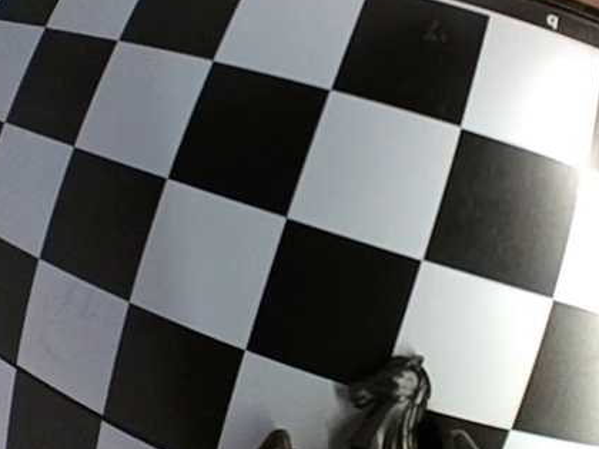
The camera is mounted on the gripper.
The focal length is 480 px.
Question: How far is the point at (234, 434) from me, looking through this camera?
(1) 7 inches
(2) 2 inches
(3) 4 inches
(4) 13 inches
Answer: (3) 4 inches

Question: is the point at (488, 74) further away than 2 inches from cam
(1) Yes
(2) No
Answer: (1) Yes

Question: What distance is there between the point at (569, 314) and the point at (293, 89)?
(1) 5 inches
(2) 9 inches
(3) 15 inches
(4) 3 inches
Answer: (4) 3 inches

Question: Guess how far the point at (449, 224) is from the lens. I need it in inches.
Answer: 4 inches

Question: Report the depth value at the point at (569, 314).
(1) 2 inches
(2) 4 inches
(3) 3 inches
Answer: (2) 4 inches

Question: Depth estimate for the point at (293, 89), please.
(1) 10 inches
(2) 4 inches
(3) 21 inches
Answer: (2) 4 inches

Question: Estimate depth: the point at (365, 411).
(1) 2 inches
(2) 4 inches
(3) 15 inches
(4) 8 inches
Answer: (2) 4 inches

